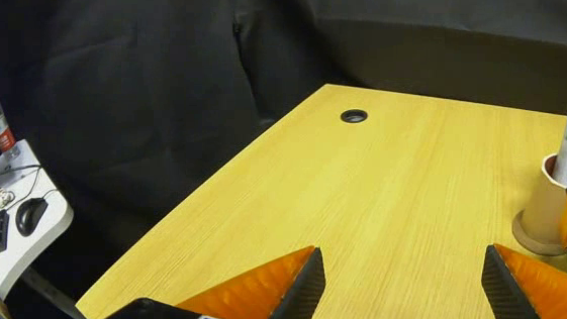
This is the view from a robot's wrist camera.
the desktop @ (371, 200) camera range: 0.40 m
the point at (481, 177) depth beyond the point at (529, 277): 0.29 m
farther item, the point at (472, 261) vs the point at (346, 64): The point at (346, 64)
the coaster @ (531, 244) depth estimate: 0.27 m
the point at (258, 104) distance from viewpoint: 0.85 m
